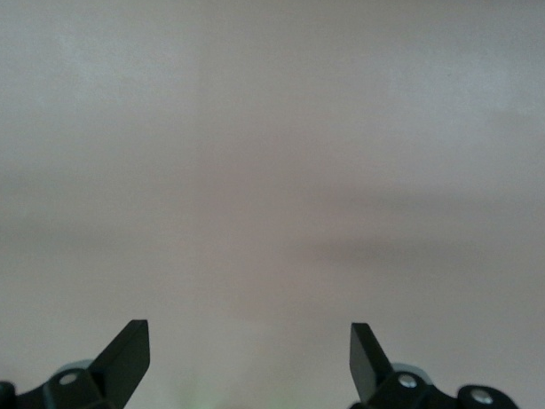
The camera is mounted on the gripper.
Q1. Please report the distance between the lens and the spot at pixel <329, 212>. Measure in centimetres.
A1. 57.3 centimeters

Q2. What is the depth value of the spot at pixel <115, 99>? Measure in centimetres.
A2. 51.9 centimeters

Q3. How far into the scene is the spot at pixel <280, 74>, counting from the camera? Measure in centimetres.
A3. 51.7 centimeters

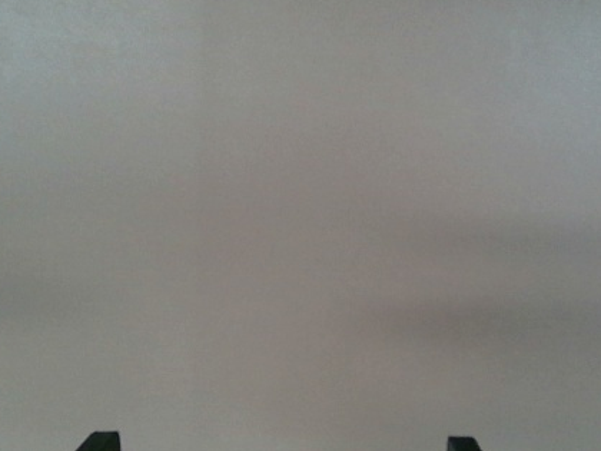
Q4. Please report the distance between the lens and the spot at pixel <417, 36>. Measure in centimetres.
A4. 52.2 centimeters

Q5. What is the depth value of the spot at pixel <560, 216>? Measure in centimetres.
A5. 55.8 centimeters

Q6. How far into the scene is the spot at pixel <584, 284>, counting from the camera? Measure in centimetres.
A6. 57.3 centimeters

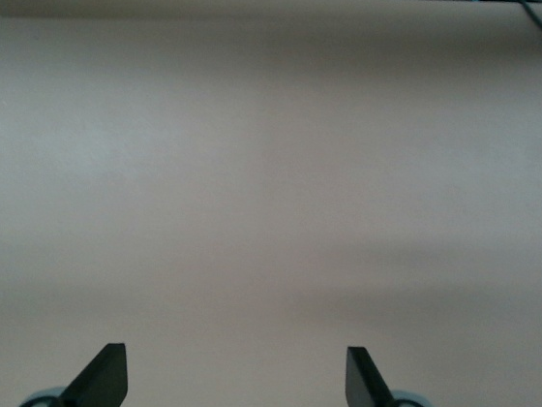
Q7. Please report the distance between the lens and the spot at pixel <7, 191>. Measure in centimetres.
A7. 54.1 centimeters

Q8. What is the depth value of the spot at pixel <269, 14>? Measure in centimetres.
A8. 52.6 centimeters

Q9. How far into the scene is the spot at pixel <231, 292>, counting from the camera? Measure in centimetres.
A9. 54.3 centimeters

